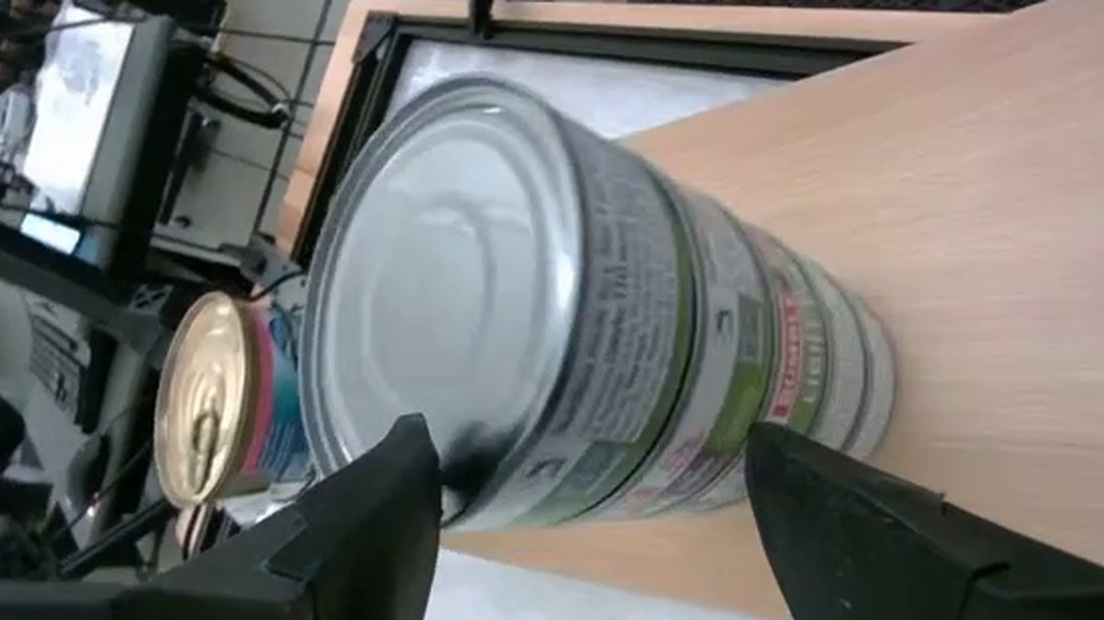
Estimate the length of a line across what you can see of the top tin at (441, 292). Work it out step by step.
Physical span ≈ 7.1 cm
Edges: (441, 85), (441, 455)
Span in the image = 455 - 85 = 370 px
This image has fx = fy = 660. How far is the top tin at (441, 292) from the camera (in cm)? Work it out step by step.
Depth = focal length * physical span / span in the image = 660 * 7.1 / 370 = 12.7 cm
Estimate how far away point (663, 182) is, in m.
0.13
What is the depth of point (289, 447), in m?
0.25
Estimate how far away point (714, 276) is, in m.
0.12
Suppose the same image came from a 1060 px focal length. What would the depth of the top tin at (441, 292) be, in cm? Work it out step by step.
Depth = focal length * physical span / span in the image = 1060 * 7.1 / 370 = 20.3 cm
